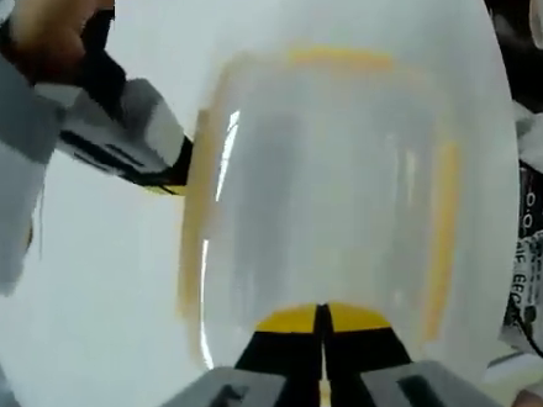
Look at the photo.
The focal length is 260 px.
Distance of the storage box at (323, 196) from the lens in millimetres? Reply in plain English.
=> Approximately 201 millimeters.
What distance separates the surface at (518, 204) from the camera in millimetres? Reply in plain English.
=> Estimated at 172 millimeters.
how far away is the surface at (261, 217) from the camera in this shot
Use millimetres. Reply in plain English.
=> Maybe 208 millimeters.
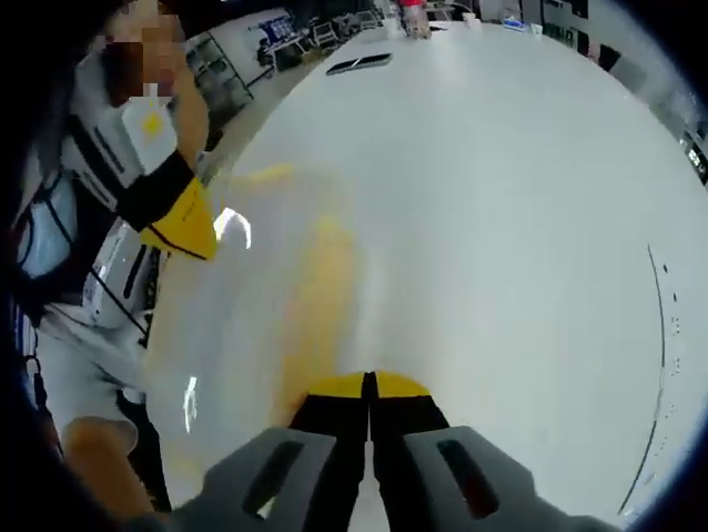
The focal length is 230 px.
Distance of the box at (276, 301) from the lens in millimetres? Reply in plain English.
=> Approximately 188 millimeters.
What distance separates the surface at (393, 272) from the camera in millimetres? Reply in plain English.
=> Estimated at 165 millimeters.
how far away is the worktop at (511, 221) from the camera in this shot
Use millimetres. Reply in plain English.
=> Maybe 151 millimeters.
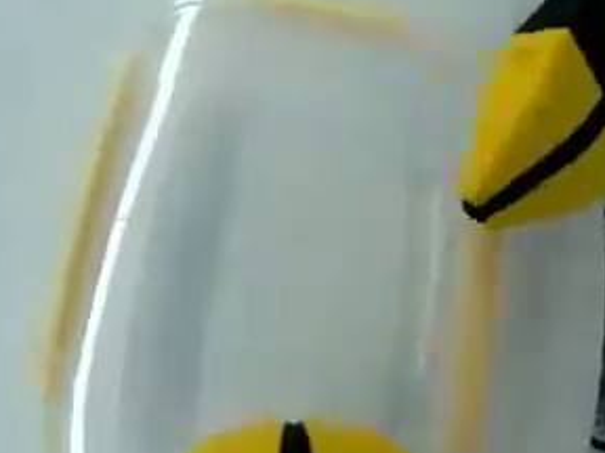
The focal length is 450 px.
Distance of the surface at (202, 5) from the lens in millimetres? Reply in plain English.
=> Approximately 245 millimeters.
What distance separates the surface at (534, 74) from the camera in millimetres? Reply in plain English.
=> Estimated at 88 millimeters.
how far away is the surface at (419, 158) from the camera in this shot
Use millimetres. Reply in plain English.
=> Maybe 234 millimeters.
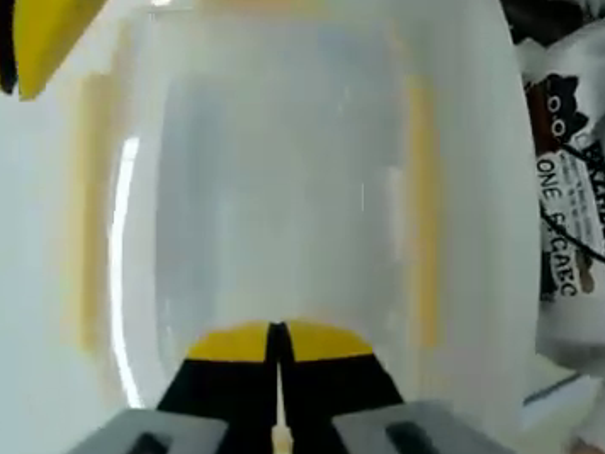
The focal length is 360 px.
Distance of the surface at (508, 45) from the lens in millimetres? Reply in plain English.
=> Approximately 246 millimeters.
What distance separates the surface at (463, 347) from the camera in millimetres? Reply in plain English.
=> Estimated at 235 millimeters.
how far away is the surface at (29, 346) from the camera in this shot
Use millimetres. Reply in plain English.
=> Maybe 199 millimeters.
